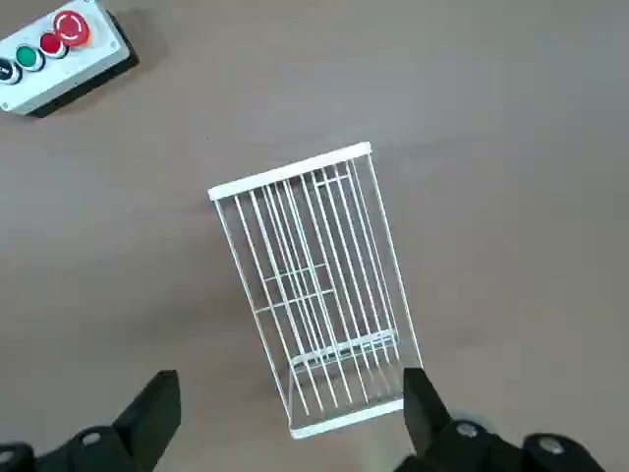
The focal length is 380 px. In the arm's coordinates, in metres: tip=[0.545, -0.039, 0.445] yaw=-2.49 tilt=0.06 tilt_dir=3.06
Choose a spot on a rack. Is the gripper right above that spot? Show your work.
Rack: pixel (314, 285)
Spot straight below the gripper: (298, 230)
Gap right in the image: about 0.023 m
Gap up in the image: about -0.087 m
Image right, in the arm's axes = (cos(yaw), sin(yaw)) = (cos(-2.49), sin(-2.49)) = (-0.795, -0.606)
Image up, in the arm's axes = (-sin(yaw), cos(yaw)) = (0.606, -0.795)
Move = gap right * image right + gap up * image up = 0.023 * (-0.795, -0.606) + (-0.087) * (0.606, -0.795) = (-0.071, 0.055) m
New position = tip + move = (0.545, -0.039) + (-0.071, 0.055) = (0.474, 0.016) m
Length of the move = sqrt((-0.071)^2 + 0.055^2) = 0.090 m
Lined up (within 0.02 m)? 0.090 >= 0.02, so no
